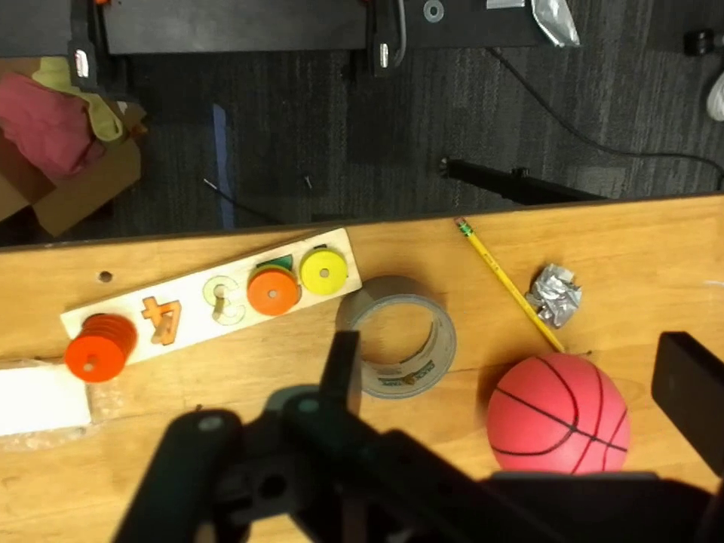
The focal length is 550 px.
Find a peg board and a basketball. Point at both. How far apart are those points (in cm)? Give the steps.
Peg board: pixel (197, 326), depth ≈ 42.3 cm
Basketball: pixel (559, 431), depth ≈ 43.1 cm
Difference in the image plane ≈ 29.1 cm
Depth difference = 43.1 - 42.3 = 0.8 cm
Straight-line distance = √(difference in the image plane² + depth difference²) = √(29.1² + 0.8²) = 29.1 cm
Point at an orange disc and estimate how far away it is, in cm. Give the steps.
Location: (274, 289)
Edges: (247, 291), (299, 291)
Span in the image = 299 - 247 = 52 px
Real span ≈ 3.6 cm
Distance from the camera = focal length × real span / span in the image = 550 × 3.6 / 52 = 38.1 cm
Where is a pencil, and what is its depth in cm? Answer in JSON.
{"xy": [461, 223], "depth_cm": 45.4}
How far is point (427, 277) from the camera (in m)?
0.46
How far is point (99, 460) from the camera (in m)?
0.45
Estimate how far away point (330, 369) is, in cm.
13.3
